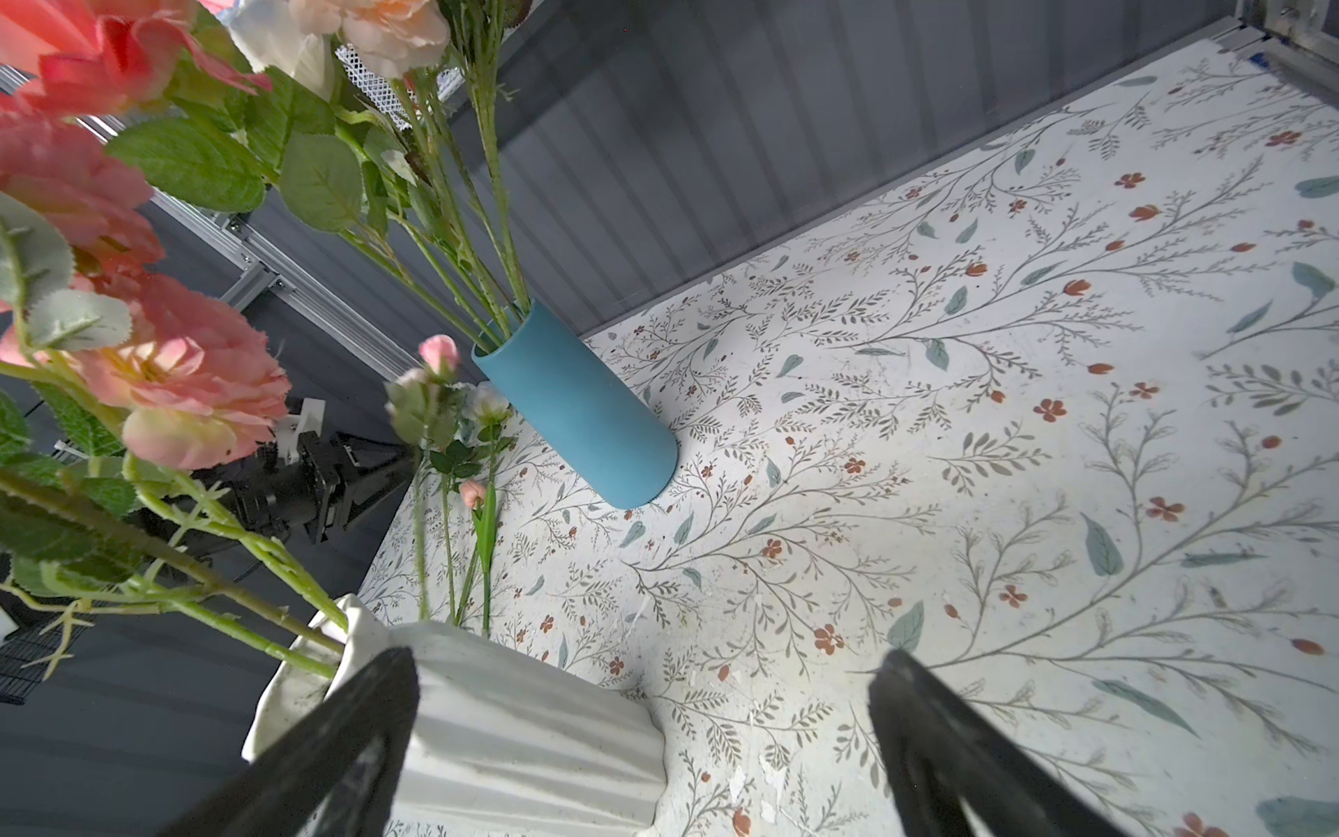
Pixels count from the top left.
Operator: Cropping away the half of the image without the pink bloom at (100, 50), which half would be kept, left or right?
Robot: Left.
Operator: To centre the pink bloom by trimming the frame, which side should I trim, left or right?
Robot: Right.
